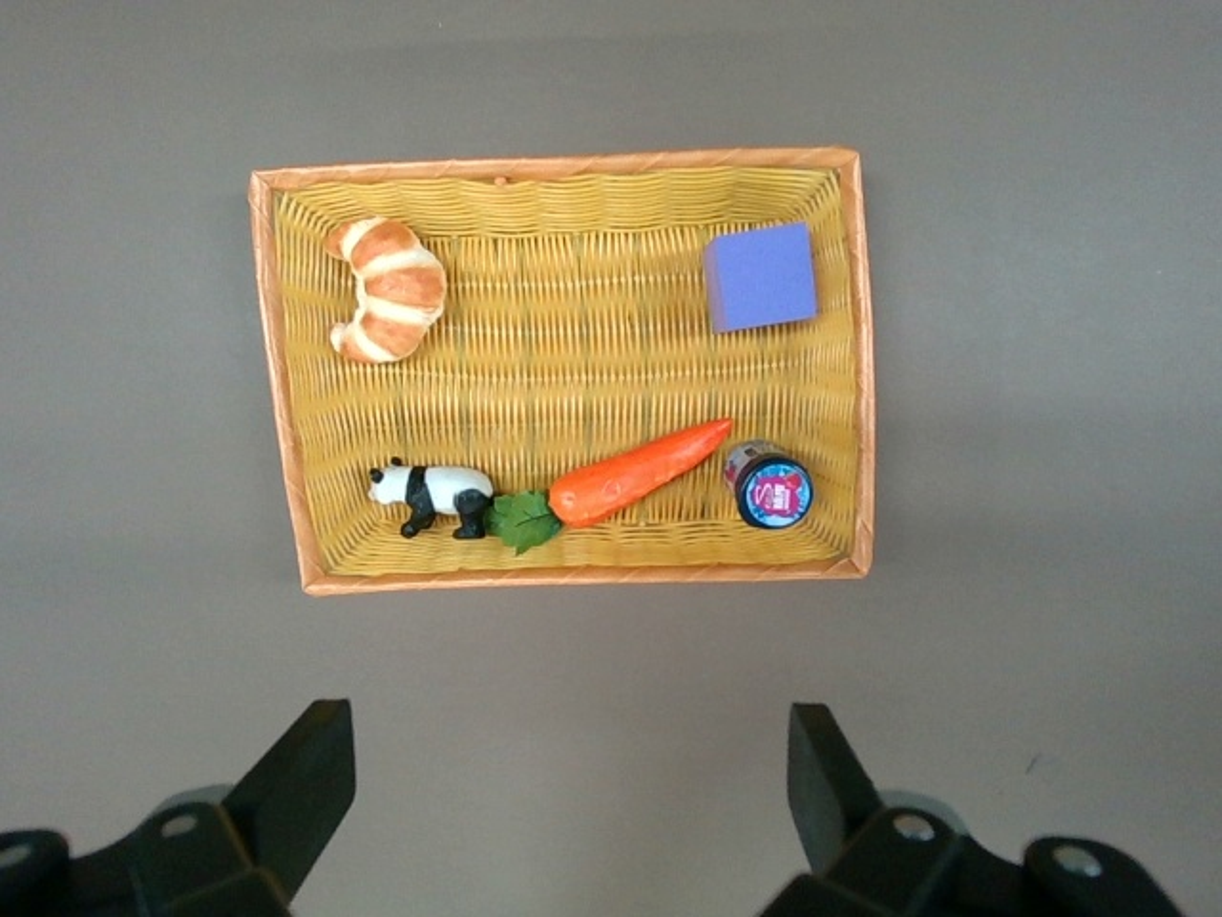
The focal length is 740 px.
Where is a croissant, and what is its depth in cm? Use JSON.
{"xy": [401, 276], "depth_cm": 49.2}
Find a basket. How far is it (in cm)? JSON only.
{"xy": [575, 348], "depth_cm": 54.6}
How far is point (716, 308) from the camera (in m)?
0.504
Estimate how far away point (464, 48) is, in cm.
52.2
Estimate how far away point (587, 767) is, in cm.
59.2
